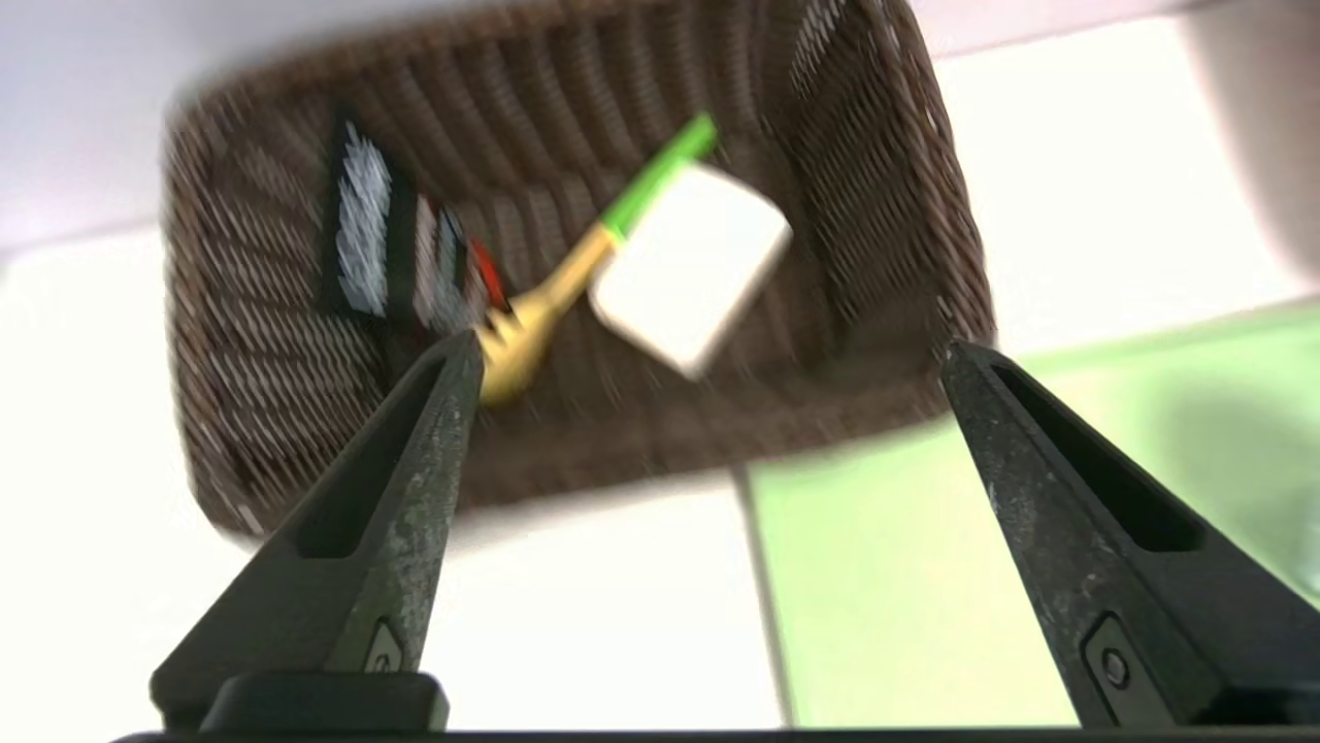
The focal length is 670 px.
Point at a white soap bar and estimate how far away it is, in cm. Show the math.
Position in the image: (671, 292)
Endpoints: (636, 344), (743, 184)
Size in the image = √((743 − 636)² + (344 − 184)²) = 192 px
Real size ≈ 8.8 cm
Distance from the camera = focal length × real size / size in the image = 670 × 8.8 / 192 = 30.7 cm
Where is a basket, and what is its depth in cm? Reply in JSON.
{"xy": [520, 99], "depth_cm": 29.7}
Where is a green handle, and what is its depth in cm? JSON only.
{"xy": [689, 146], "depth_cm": 33.9}
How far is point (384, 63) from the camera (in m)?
0.268
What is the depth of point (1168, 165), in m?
0.327
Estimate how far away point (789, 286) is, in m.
0.323
